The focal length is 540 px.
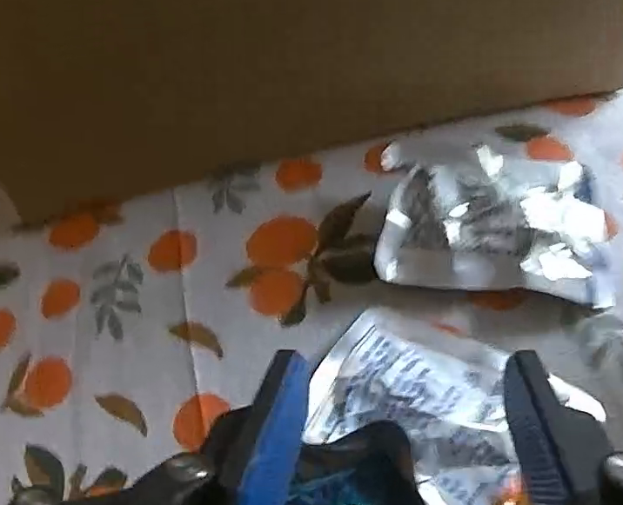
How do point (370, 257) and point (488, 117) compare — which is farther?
point (488, 117)

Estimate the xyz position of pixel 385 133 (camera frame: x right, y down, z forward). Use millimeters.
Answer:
(32, -52, 229)

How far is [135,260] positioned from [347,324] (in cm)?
9.1

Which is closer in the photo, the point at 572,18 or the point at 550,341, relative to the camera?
the point at 550,341

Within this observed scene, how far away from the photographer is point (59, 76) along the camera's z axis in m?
0.172

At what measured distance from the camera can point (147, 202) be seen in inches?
8.94

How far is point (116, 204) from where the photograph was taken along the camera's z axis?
0.229 metres

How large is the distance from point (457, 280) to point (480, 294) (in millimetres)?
11

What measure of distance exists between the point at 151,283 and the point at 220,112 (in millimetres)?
71

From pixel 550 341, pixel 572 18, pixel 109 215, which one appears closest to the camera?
pixel 550 341

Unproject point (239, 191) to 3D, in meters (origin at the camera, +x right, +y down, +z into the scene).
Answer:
(-0.030, -0.025, 0.223)

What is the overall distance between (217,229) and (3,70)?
10.6 centimetres

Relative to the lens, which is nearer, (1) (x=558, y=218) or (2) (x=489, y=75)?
(1) (x=558, y=218)

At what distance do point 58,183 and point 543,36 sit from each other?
217 millimetres

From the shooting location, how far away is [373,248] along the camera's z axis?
7.67 inches

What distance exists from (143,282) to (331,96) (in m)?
0.104

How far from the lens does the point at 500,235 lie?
0.552ft

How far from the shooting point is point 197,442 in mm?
159

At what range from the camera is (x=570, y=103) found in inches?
9.10

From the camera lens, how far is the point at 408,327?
0.565 ft

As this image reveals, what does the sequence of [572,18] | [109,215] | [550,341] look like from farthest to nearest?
[109,215], [572,18], [550,341]

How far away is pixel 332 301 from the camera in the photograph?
7.25 inches

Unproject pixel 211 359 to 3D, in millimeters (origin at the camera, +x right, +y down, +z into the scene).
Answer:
(-35, 36, 176)
